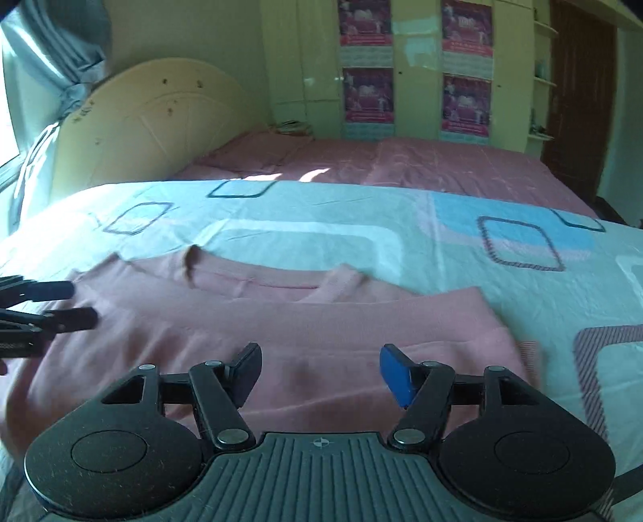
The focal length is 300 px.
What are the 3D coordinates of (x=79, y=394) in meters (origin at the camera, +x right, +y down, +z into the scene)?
(-0.193, 0.093, 0.167)

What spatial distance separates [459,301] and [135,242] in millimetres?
403

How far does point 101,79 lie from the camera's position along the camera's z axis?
0.679m

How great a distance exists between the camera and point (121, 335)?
0.208 metres

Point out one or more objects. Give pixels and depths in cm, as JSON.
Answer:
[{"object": "headboard", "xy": [160, 121], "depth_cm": 110.2}]

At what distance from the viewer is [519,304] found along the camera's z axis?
0.758ft

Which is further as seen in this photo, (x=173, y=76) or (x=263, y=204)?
(x=173, y=76)

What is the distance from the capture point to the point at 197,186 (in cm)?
50.2

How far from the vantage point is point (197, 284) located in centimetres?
28.1

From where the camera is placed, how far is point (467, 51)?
58.48 inches

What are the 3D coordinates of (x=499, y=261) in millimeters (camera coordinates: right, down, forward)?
(189, -18, 280)

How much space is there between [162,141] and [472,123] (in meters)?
2.054

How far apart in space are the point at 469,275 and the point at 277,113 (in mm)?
2421

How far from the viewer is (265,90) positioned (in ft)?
6.633

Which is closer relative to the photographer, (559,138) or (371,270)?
(371,270)

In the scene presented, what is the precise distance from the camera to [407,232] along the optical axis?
0.329 metres

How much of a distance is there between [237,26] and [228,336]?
7.219 ft

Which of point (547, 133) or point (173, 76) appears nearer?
point (173, 76)
